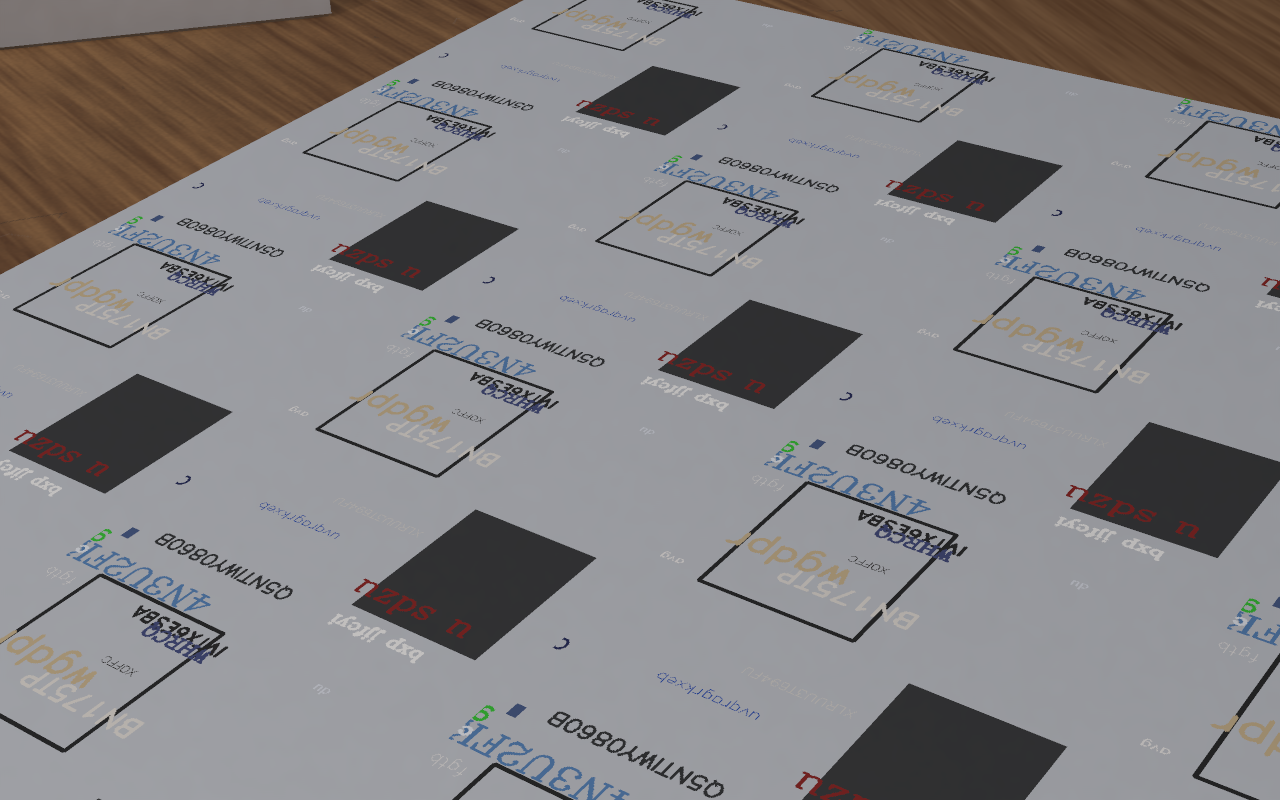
Which one's nearer, pixel <270, 133> or pixel <607, 797>? -> pixel <607, 797>
Of pixel <550, 37> and pixel <228, 558>, which has the smaller depth? -> pixel <228, 558>
Give the depth of pixel <523, 2> relative to the camera. -> around 40.9 cm
distance from camera to pixel <497, 633>? -> around 24.2 cm
How far into the scene is pixel <629, 129>, counting from the camera? -> around 35.7 cm
What's the straight distance from pixel <270, 133> over to pixel <228, 558>? -> around 12.5 cm
